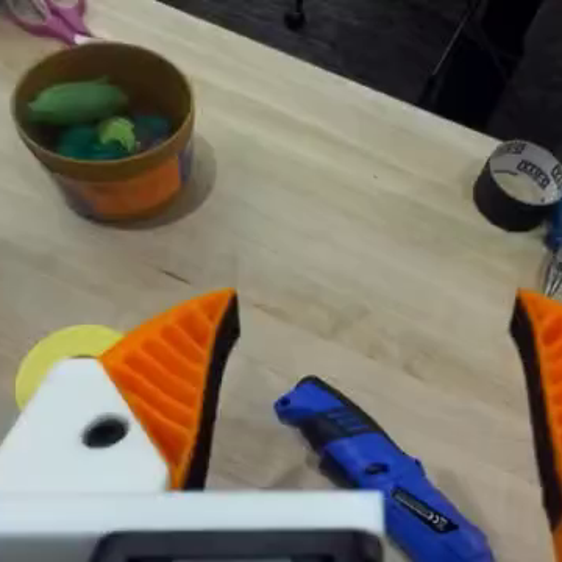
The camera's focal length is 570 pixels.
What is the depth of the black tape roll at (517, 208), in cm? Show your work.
Actual size: about 9.4 cm
Edges: (495, 223), (541, 149)
Size in pixels = sqrt((541 - 495)^2 + (223 - 149)^2) = 87 px
Depth = focal length * actual size / size in pixels = 570 * 9.4 / 87 = 61.6 cm
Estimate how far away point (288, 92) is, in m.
0.64
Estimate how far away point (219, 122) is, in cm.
60.1
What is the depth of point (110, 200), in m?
0.48
